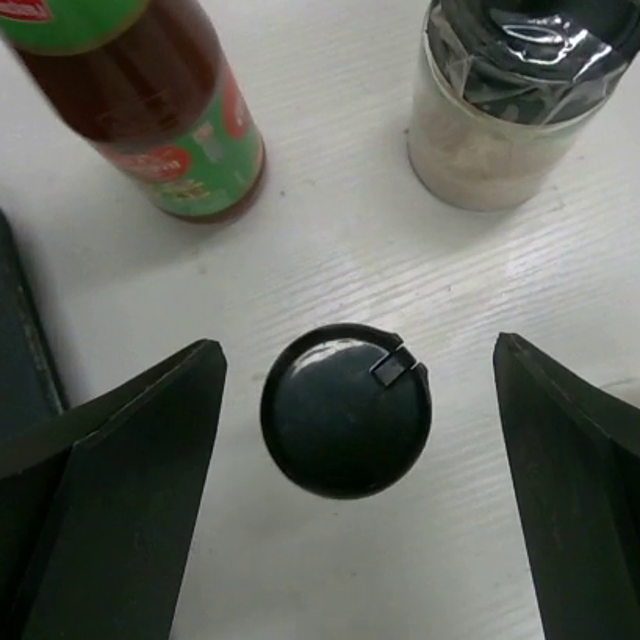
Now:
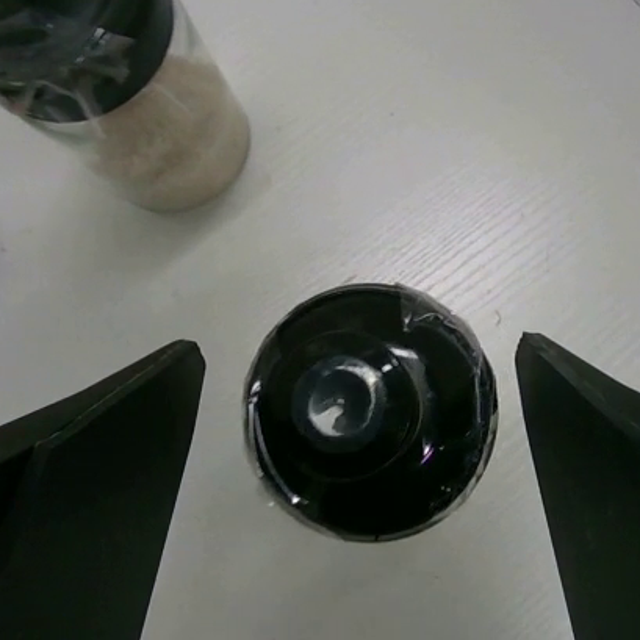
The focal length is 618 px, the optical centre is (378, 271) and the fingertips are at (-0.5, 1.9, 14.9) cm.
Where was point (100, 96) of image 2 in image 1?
[560, 112]
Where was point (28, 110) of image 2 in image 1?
[486, 101]
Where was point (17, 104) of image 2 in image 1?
[484, 92]
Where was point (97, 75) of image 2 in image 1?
[581, 94]
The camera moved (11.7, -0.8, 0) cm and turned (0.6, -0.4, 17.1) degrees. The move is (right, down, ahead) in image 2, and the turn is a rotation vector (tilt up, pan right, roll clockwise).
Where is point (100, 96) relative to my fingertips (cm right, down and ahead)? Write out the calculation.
In image 1: (560, 112)
Lens distortion: small
Corrected for the turn = (560, 112) rotated by (-0.6, 0.4, -17.1) degrees = (510, 72)
Parallax in x = 510 - 100 = 410 px
Pixels from centre = 510 - 378 = 132 px
Depth = (focal length * move right - pixels from centre * move ahead) / parallax = (618 * 11.7 - 132 * 0) / 410 = (7230.6 - 0) / 410 = 7230.6 / 410 = 17.6 cm
Right of the camera = (x - centre x) * depth / focal length = (100 - 378) * 17.6 / 618 = -7.9 cm
Down from the camera = (y - centre y) * depth / focal length = (96 - 271) * 17.6 / 618 = -5.0 cm
Offset = (right, down, depth) - fingertips = (-7.9, -5.0, 17.6) - (-0.5, 1.9, 14.9) = (-7.4, -6.9, 2.7) cm
Would the fingertips close on that exact spot? no
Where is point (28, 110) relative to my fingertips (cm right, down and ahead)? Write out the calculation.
In image 1: (486, 101)
Lens distortion: small
Corrected for the turn = (486, 101) rotated by (-0.6, 0.4, -17.1) degrees = (436, 83)
Parallax in x = 436 - 28 = 408 px
Pixels from centre = 436 - 378 = 58 px
Depth = (focal length * move right - pixels from centre * move ahead) / parallax = (618 * 11.7 - 58 * 0) / 408 = (7230.6 - 0) / 408 = 7230.6 / 408 = 17.7 cm
Right of the camera = (x - centre x) * depth / focal length = (28 - 378) * 17.7 / 618 = -10.0 cm
Down from the camera = (y - centre y) * depth / focal length = (110 - 271) * 17.7 / 618 = -4.6 cm
Offset = (right, down, depth) - fingertips = (-10.0, -4.6, 17.7) - (-0.5, 1.9, 14.9) = (-9.5, -6.5, 2.8) cm
Would the fingertips close on that exact spot? no
